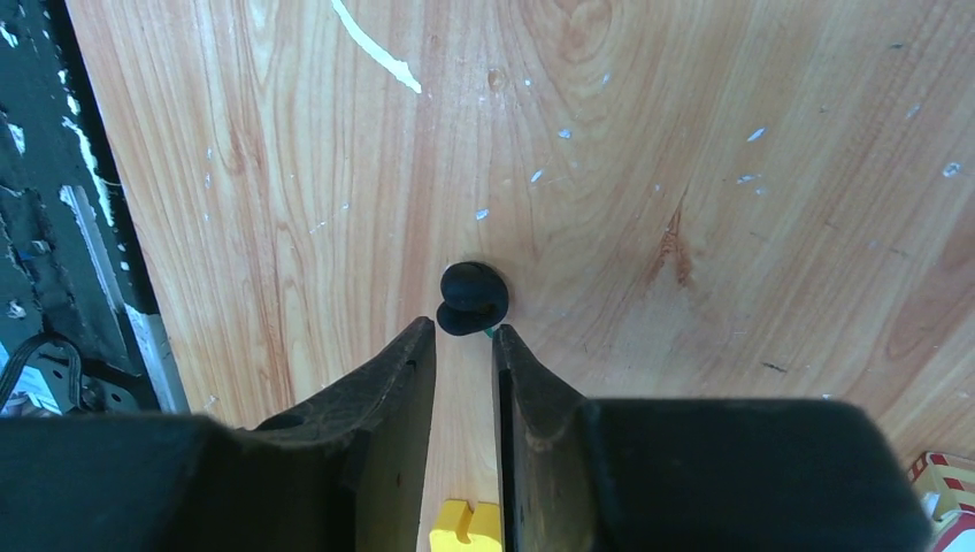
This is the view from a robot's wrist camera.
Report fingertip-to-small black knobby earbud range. Approximately 11 mm.
